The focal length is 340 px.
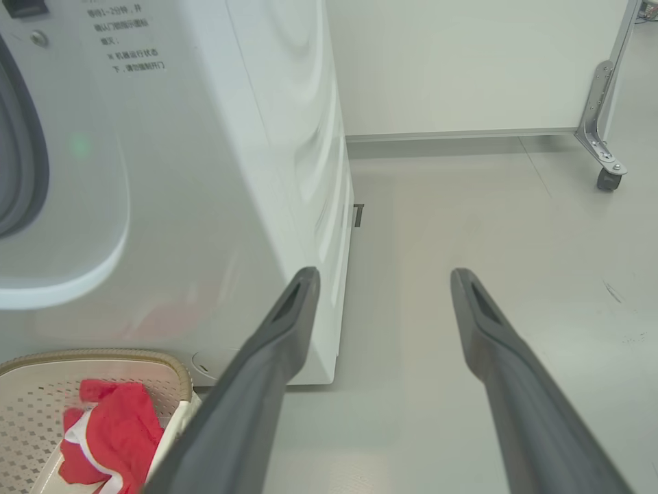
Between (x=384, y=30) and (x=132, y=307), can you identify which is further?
(x=384, y=30)

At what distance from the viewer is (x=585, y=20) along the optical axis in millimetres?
584

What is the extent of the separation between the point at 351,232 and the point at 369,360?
0.921 ft

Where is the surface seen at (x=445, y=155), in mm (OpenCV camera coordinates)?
(303, -240, 849)

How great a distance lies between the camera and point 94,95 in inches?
8.32

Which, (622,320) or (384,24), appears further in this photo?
(384,24)

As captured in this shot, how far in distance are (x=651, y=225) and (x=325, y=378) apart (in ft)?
2.193

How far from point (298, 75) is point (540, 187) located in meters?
0.616

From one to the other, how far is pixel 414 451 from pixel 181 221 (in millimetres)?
357

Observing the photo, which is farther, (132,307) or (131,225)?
(132,307)

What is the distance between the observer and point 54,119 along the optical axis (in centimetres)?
22.9

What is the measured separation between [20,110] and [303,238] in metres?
0.219

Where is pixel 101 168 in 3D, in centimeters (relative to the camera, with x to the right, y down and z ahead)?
(-15.5, -5.4, 24.7)

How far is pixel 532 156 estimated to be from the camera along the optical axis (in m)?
0.785

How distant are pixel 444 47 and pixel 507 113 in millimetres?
215

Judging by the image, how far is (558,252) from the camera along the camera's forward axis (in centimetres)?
56.3

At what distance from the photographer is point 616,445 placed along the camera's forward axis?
1.139ft

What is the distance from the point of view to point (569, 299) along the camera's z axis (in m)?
0.493

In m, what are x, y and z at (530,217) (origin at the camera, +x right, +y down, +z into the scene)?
(0.407, -0.061, 0.638)

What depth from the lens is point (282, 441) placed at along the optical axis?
42.6 cm

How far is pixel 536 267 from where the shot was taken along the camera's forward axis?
550 mm

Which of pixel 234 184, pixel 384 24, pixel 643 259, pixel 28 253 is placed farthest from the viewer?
pixel 384 24

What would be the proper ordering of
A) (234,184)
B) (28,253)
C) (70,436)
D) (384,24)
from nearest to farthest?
(234,184), (28,253), (70,436), (384,24)
